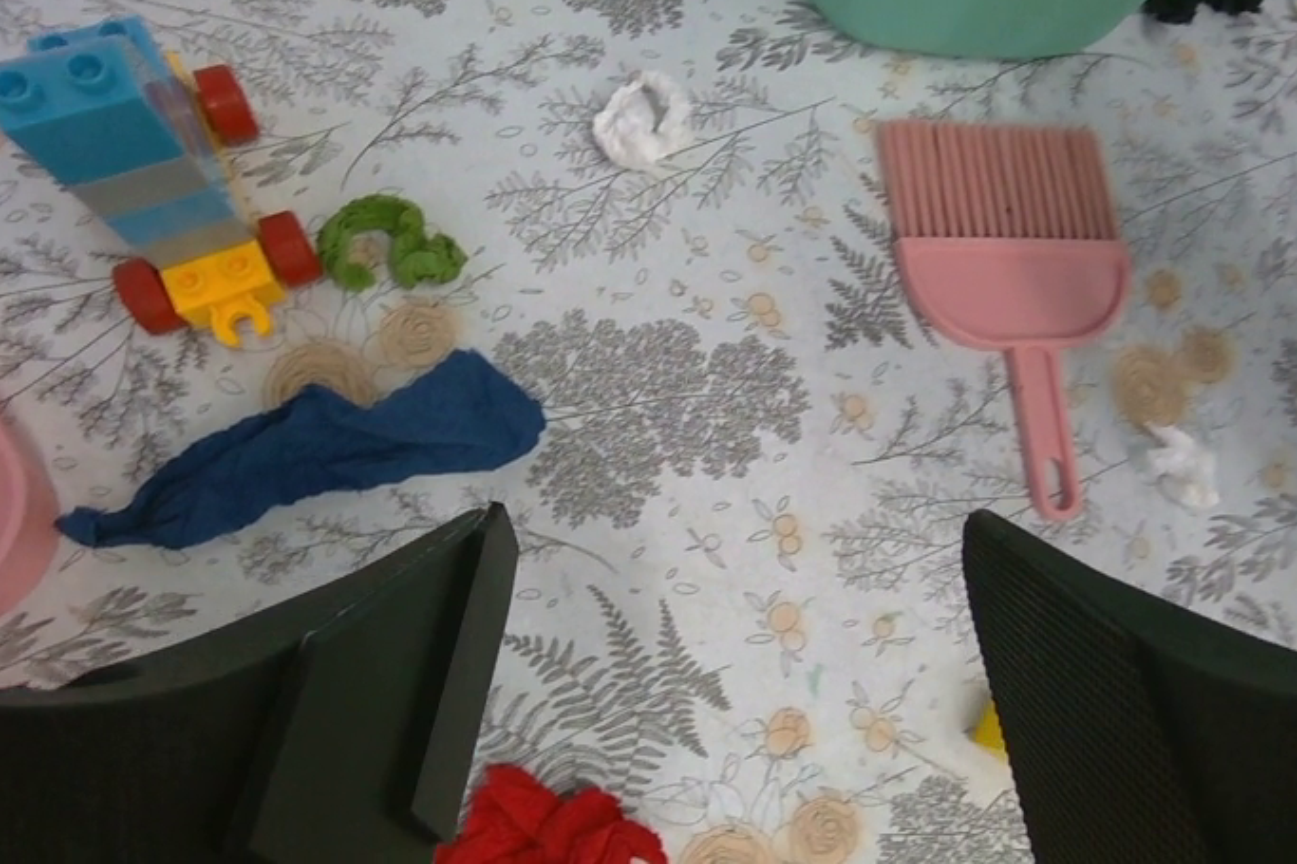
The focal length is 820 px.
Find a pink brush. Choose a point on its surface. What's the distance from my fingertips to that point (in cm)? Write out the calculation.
Where the fingertips would meet: at (732, 520), depth: about 14.9 cm
Pink brush: at (1011, 251), depth: about 38.3 cm
Ahead = object depth - fingertip depth = 38.3 - 14.9 = 23.4 cm
Right of the fingertips: about 12.8 cm
Down from the fingertips: about -9.7 cm
Distance = sqrt(ahead^2 + right^2 + down^2) = sqrt(23.4^2 + 12.8^2 + (-9.7)^2) = 28.4 cm
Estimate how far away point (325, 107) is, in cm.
33.2
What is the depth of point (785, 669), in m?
0.324
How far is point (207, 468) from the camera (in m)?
0.286
